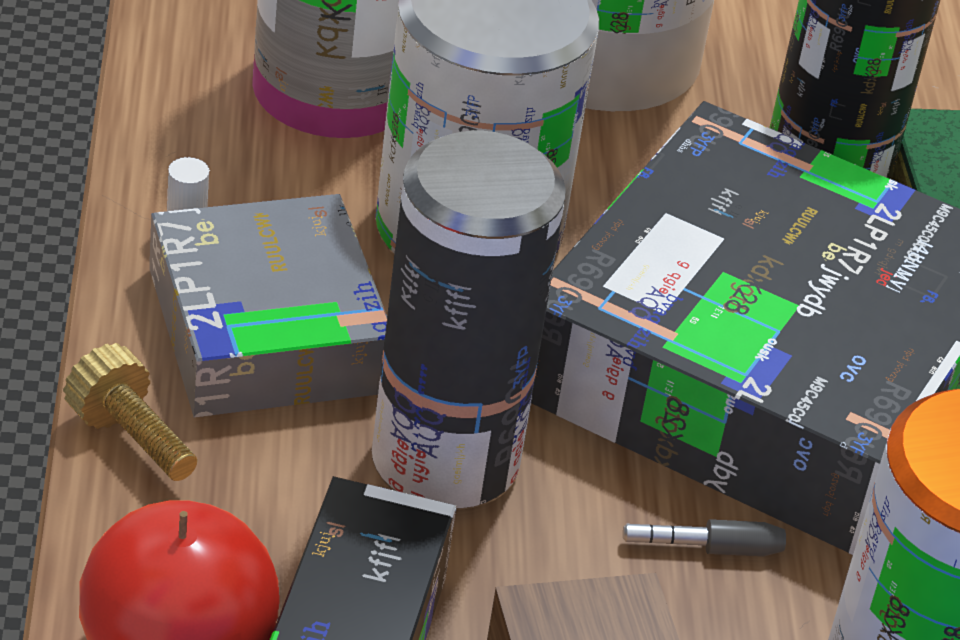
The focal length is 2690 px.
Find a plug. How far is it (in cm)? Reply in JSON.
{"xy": [715, 536], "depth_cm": 93.5}
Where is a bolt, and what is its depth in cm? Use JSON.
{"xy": [118, 399], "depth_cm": 94.2}
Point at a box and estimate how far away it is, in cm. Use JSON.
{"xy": [756, 320], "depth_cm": 96.6}
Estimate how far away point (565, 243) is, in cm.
106.0
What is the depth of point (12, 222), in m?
2.131
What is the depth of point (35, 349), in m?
2.027
